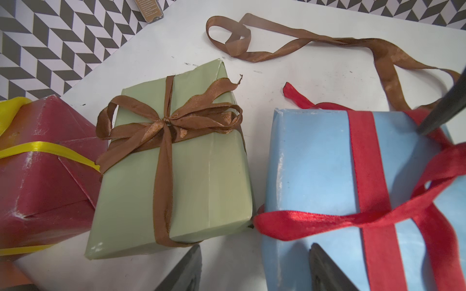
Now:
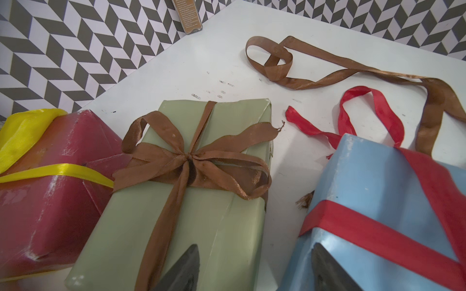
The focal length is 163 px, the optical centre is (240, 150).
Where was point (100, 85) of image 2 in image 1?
[65, 82]
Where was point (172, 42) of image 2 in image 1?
[134, 33]
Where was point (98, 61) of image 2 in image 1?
[60, 57]
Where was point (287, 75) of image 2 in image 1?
[248, 50]
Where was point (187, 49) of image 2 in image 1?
[151, 38]
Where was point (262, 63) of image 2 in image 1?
[223, 42]
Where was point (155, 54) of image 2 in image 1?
[118, 46]
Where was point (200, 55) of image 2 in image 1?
[165, 42]
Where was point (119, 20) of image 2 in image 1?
[75, 13]
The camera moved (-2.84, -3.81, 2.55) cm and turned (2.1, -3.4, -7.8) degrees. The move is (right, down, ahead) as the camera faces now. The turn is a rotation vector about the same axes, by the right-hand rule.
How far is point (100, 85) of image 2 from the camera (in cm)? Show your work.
Match in image 1: (65, 82)
Lens distortion: small
Without the rotation = (65, 82) rotated by (-2.1, 3.4, 7.8) degrees = (97, 72)
Shift in y = 72 − 85 = -13 px
Pixels from centre = 72 − 150 = -78 px
Depth = (focal length × move down − pixels from centre × move ahead) ÷ shift = (163 × (-3.81) − (-78) × 2.55) ÷ (-13) = (-621.03 − (-198.9)) ÷ (-13) = -422.13 ÷ (-13) = 32.5 cm
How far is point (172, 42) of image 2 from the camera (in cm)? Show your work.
Match in image 1: (134, 33)
Lens distortion: small, but non-square pixels can throw off triangulation
Depth by eye ≈ 38.2 cm
